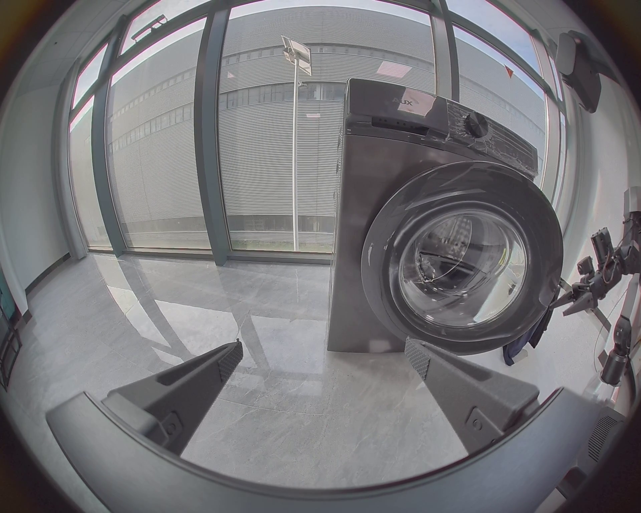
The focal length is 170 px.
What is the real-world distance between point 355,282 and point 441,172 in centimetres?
33.6

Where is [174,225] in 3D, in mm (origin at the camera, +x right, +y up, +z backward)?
(-1210, 251, -1173)

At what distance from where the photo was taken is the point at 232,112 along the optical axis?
33.05 inches

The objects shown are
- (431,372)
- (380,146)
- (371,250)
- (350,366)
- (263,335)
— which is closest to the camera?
(431,372)

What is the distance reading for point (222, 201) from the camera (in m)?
1.109

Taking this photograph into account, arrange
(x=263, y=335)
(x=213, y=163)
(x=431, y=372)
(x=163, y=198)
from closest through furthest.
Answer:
(x=431, y=372) → (x=263, y=335) → (x=213, y=163) → (x=163, y=198)

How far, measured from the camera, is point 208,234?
1079mm

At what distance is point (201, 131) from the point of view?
2.512ft

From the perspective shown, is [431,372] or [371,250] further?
[371,250]

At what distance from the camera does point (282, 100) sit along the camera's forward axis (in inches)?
31.99

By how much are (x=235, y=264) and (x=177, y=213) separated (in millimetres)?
651

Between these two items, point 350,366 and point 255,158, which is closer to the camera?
point 350,366

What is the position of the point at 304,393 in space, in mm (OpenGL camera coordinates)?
(-53, -469, -496)

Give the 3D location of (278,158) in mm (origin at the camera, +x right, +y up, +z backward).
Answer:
(-262, 611, -987)

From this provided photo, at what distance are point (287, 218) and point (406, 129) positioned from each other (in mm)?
976

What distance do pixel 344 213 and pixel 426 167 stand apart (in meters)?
0.209

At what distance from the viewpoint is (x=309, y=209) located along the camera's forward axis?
44.76 inches

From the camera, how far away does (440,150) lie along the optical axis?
0.289 metres

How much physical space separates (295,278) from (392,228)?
829mm

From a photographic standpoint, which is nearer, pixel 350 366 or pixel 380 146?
pixel 380 146

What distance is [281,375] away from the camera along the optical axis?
21.76 inches

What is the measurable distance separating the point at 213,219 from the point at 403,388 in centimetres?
136.7

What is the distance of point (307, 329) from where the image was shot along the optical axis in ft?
2.460
